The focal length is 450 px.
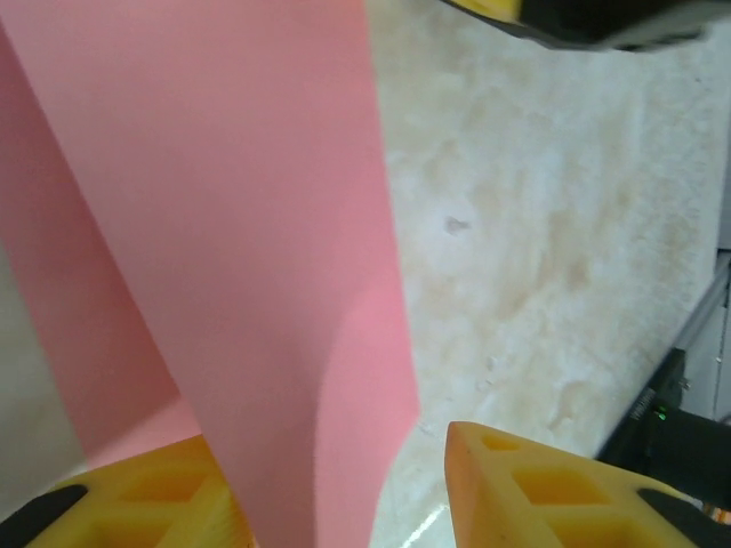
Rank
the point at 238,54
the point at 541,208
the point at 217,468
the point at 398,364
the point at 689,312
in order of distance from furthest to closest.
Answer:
the point at 689,312, the point at 541,208, the point at 398,364, the point at 238,54, the point at 217,468

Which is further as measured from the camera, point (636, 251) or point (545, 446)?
point (636, 251)

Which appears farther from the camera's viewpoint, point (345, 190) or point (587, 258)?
point (587, 258)

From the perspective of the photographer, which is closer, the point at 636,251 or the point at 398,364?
the point at 398,364

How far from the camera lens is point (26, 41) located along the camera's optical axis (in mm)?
77

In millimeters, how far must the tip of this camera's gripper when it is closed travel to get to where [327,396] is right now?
44

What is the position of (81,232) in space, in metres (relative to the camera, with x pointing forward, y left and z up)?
(0.087, 0.054, 0.009)

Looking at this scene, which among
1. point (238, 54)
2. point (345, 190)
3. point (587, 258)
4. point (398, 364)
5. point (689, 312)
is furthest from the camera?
point (689, 312)

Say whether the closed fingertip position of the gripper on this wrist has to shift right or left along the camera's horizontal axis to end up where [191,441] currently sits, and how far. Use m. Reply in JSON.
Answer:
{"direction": "left", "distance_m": 0.030}

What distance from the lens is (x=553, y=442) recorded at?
0.871 ft

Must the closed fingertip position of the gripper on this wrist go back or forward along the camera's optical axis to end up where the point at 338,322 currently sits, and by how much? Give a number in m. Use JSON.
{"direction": "forward", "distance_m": 0.042}

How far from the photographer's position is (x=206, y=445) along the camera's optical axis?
0.252 ft

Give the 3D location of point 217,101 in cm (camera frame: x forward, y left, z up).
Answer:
(10.1, 3.2, 4.0)

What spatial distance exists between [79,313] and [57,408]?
0.065ft

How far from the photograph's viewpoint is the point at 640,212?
0.988 feet

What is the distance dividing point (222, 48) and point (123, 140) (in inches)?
1.21

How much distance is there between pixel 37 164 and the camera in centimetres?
8.1

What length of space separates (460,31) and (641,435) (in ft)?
1.112

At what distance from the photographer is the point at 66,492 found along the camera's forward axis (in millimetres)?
62

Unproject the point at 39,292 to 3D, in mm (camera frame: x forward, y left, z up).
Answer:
(85, 61, -3)

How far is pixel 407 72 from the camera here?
0.454 feet

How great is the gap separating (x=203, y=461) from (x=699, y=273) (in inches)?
20.99

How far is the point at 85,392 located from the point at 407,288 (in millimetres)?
99

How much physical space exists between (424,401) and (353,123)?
0.105 m

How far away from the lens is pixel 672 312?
0.402 meters

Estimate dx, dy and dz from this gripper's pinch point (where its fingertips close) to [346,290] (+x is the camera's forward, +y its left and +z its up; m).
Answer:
(0.043, 0.004, 0.030)

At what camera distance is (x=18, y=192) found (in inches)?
3.14
